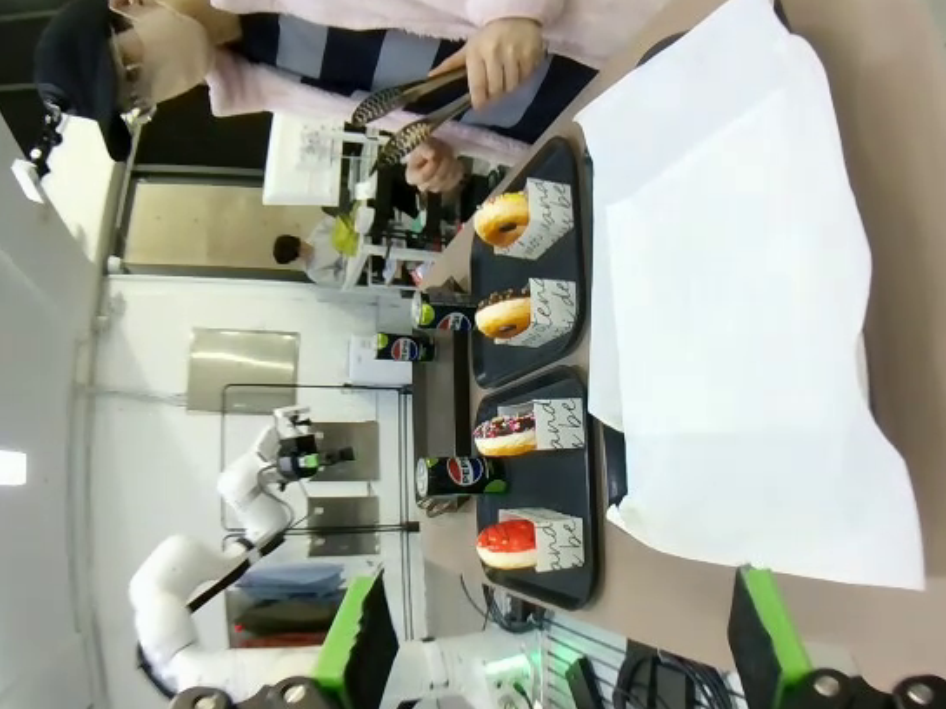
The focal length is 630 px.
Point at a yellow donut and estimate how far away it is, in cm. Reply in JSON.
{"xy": [503, 216], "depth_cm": 67.5}
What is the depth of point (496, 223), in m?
0.69
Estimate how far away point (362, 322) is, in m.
3.94
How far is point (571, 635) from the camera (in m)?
0.89
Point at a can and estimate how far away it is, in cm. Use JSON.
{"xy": [442, 475], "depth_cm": 73.1}
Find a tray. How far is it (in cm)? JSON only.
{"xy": [553, 480], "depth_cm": 66.0}
